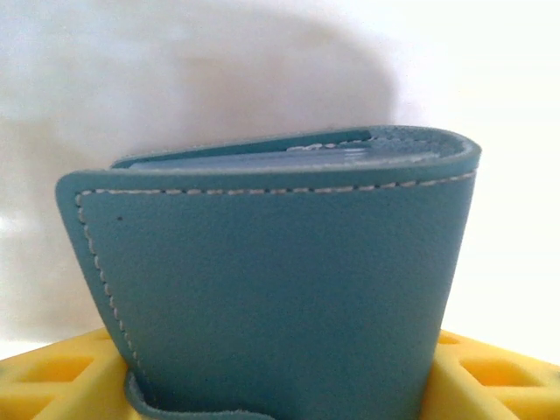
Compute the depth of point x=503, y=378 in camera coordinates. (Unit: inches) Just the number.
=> 2.7
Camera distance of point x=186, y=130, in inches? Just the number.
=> 2.9
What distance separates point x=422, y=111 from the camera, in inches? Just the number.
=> 3.1
